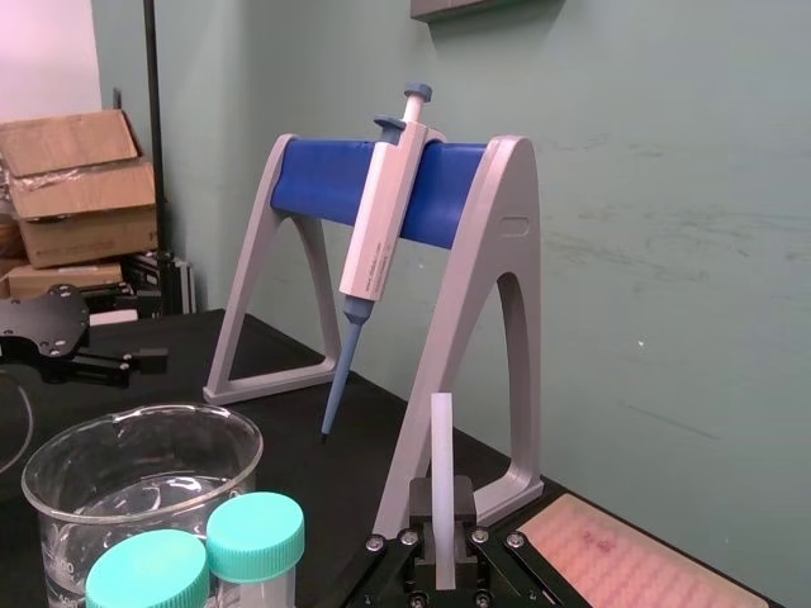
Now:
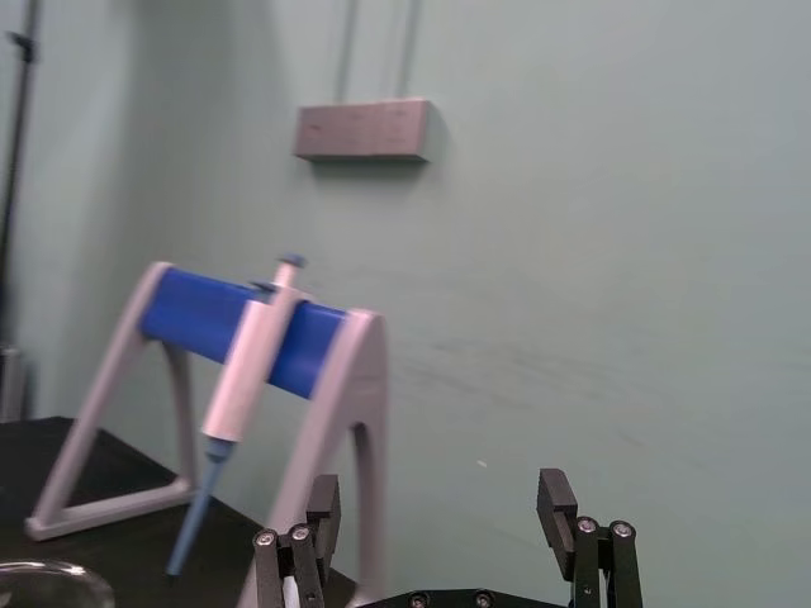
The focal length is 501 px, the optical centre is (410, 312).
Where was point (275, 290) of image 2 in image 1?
[402, 128]
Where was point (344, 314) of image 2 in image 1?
[485, 146]
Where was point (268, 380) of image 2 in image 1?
[401, 233]
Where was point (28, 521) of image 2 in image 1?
[203, 390]
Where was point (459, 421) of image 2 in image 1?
[613, 297]
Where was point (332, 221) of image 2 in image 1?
[458, 87]
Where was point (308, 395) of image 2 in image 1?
[450, 244]
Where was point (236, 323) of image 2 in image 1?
[363, 180]
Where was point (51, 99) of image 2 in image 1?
[177, 15]
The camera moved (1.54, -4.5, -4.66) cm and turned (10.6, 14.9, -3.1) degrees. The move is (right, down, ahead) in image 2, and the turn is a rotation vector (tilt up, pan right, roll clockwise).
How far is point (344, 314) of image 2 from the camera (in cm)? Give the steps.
Match in image 1: (485, 146)
Lens distortion: small
Corrected for the turn = (485, 146) rotated by (-10.6, -14.9, 3.1) degrees = (359, 246)
Shift in y = 246 - 314 = -68 px
Pixels from centre = 246 - 312 = -66 px
Depth = (focal length * move down - pixels from centre * move ahead) / shift = (501 * (-4.5) - (-66) * (-4.66)) / (-68) = (-2254.5 - 307.56) / (-68) = -2562.06 / (-68) = 37.7 cm
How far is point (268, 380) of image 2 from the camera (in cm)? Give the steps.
Match in image 1: (401, 233)
Lens distortion: small
Corrected for the turn = (401, 233) rotated by (-10.6, -14.9, 3.1) degrees = (270, 322)
Shift in y = 322 - 380 = -58 px
Pixels from centre = 322 - 312 = 10 px
Depth = (focal length * move down - pixels from centre * move ahead) / shift = (501 * (-4.5) - 10 * (-4.66)) / (-58) = (-2254.5 - (-46.6)) / (-58) = -2207.9 / (-58) = 38.1 cm
